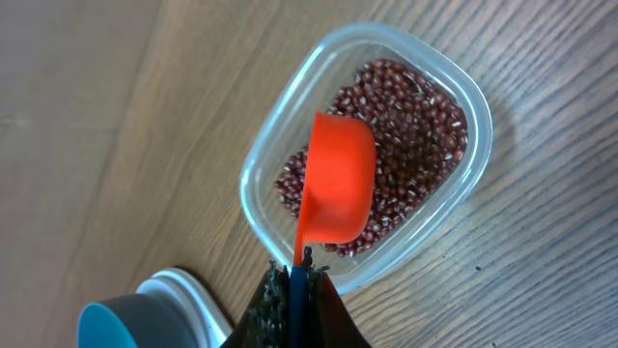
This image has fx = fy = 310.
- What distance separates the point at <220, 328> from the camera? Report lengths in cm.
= 34.9
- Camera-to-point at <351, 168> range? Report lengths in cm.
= 13.8
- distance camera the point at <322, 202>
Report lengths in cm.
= 13.3
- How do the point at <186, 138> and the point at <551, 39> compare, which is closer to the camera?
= point at <551, 39>
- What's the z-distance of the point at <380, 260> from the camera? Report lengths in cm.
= 17.6
